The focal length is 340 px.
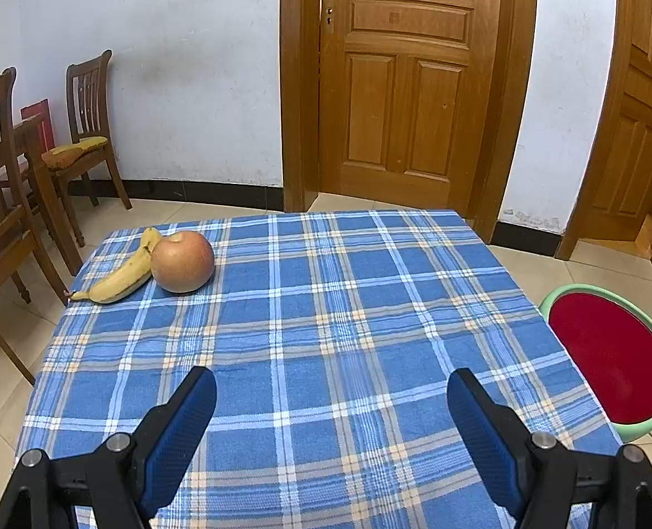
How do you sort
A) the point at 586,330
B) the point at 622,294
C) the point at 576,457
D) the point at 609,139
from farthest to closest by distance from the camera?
the point at 622,294, the point at 609,139, the point at 586,330, the point at 576,457

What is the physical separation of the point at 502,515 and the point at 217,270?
0.38 metres

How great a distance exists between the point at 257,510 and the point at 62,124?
228.6cm

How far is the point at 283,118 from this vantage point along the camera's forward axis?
1.36 m

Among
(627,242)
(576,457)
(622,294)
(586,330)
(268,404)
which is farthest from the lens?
(627,242)

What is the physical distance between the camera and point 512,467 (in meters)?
0.06

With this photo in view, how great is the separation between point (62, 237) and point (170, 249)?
1221 mm

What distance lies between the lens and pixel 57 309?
1.11m

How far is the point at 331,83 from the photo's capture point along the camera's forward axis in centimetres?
144.8

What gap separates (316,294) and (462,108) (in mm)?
1356

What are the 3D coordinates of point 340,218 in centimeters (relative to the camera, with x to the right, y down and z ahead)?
(2.1, -6.8, 49.9)

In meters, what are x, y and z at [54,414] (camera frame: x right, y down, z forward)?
(-0.255, 0.135, 0.221)

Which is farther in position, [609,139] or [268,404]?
[609,139]

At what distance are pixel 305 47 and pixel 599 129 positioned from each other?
1.26 meters

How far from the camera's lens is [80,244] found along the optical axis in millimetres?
1428

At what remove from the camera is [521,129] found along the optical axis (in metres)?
1.12

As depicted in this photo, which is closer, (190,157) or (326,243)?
(326,243)

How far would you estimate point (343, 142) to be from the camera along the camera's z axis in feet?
5.28

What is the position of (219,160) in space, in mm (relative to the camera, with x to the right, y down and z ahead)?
(-521, -511, 1565)

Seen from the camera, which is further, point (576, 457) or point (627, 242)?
point (627, 242)

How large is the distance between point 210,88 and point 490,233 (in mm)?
1423

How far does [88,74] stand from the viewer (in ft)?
4.23

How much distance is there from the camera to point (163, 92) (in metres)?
1.39
